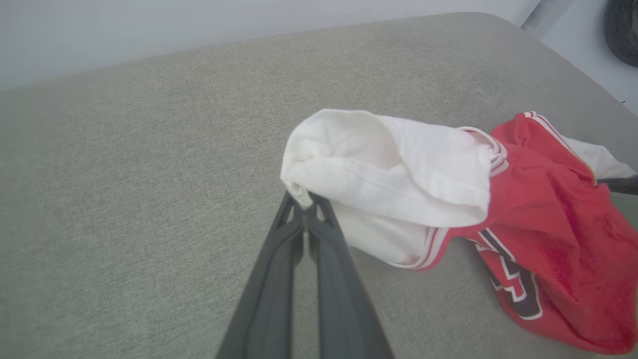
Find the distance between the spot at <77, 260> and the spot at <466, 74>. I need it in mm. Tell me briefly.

The spot at <77, 260> and the spot at <466, 74> are 467 mm apart.

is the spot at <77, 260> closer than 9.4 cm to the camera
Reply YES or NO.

NO

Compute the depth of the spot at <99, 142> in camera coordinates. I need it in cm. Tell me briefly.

From where the picture was taken, the spot at <99, 142> is about 22.5 cm away.

